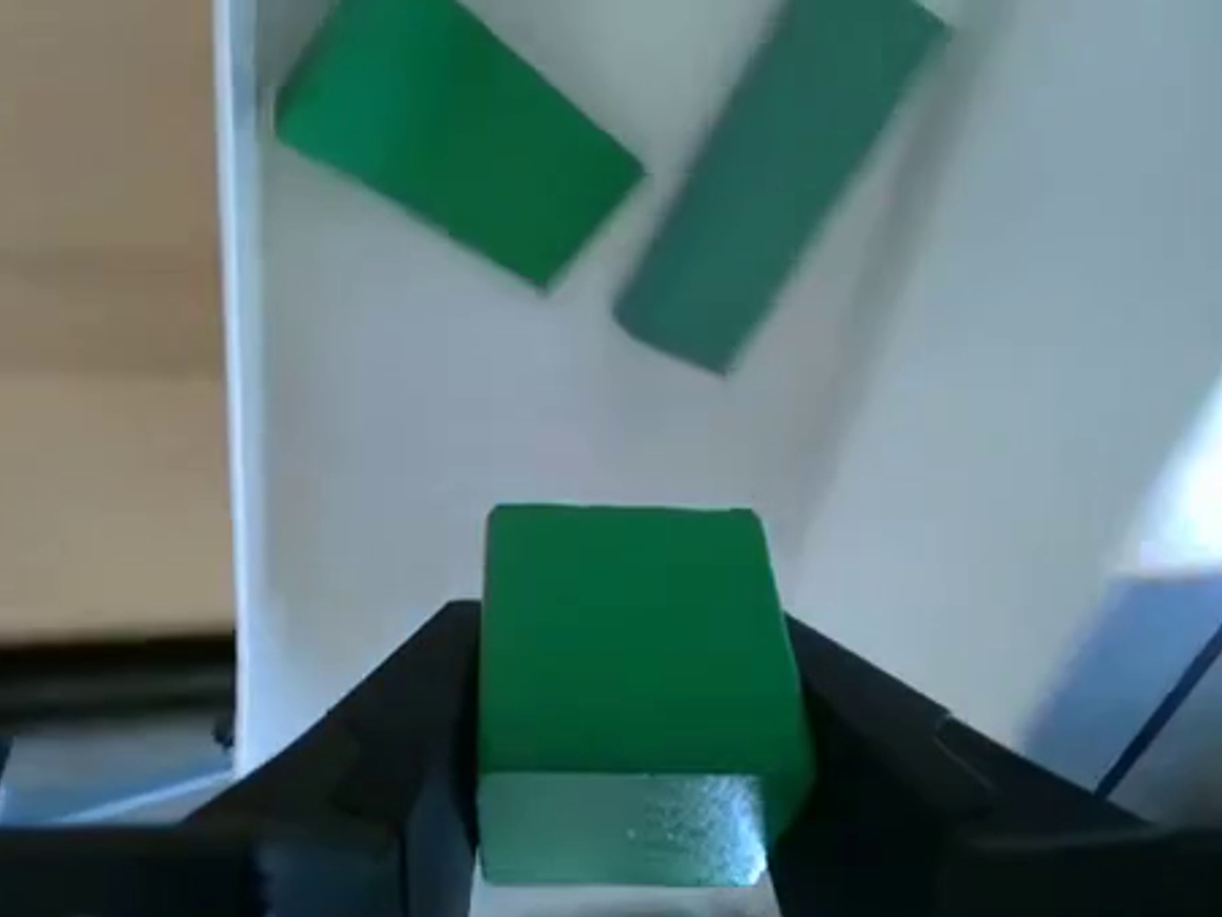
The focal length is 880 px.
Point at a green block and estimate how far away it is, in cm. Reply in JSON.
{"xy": [639, 726], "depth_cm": 7.7}
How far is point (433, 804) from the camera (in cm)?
6.3
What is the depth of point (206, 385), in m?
0.184
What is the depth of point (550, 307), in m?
0.185
